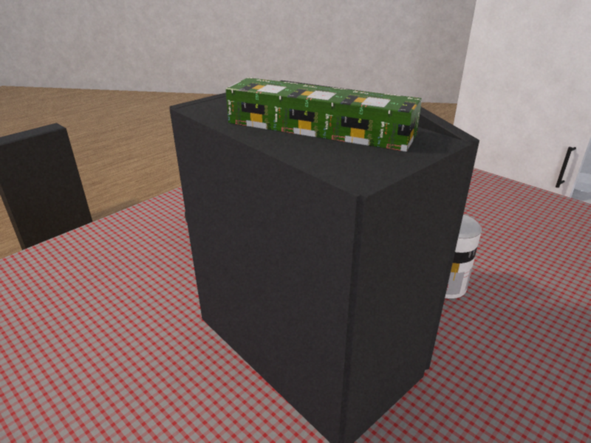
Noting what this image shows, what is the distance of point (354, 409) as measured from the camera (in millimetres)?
479

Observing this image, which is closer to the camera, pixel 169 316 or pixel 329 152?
pixel 329 152

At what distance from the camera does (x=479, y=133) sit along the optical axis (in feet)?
4.966

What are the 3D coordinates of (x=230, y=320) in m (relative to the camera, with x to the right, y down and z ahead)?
(-0.086, 0.130, 0.604)

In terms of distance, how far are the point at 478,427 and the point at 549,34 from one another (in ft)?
3.736

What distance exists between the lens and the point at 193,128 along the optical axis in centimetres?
48.8

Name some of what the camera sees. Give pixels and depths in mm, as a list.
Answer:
- box (325, 112): 420 mm

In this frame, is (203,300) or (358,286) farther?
(203,300)

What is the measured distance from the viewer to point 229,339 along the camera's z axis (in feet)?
2.069

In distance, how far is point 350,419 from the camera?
1.582ft

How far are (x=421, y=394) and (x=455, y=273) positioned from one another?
19.8 cm

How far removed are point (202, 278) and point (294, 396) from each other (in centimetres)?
19.7

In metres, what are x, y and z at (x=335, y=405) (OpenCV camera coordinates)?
(0.041, 0.192, 0.477)

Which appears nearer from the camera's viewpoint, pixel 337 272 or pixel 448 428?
pixel 337 272

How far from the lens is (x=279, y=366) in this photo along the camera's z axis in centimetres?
54.2

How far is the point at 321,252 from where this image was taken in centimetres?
39.6

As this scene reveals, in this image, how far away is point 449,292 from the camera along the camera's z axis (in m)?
0.706

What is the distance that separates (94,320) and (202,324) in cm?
16.2
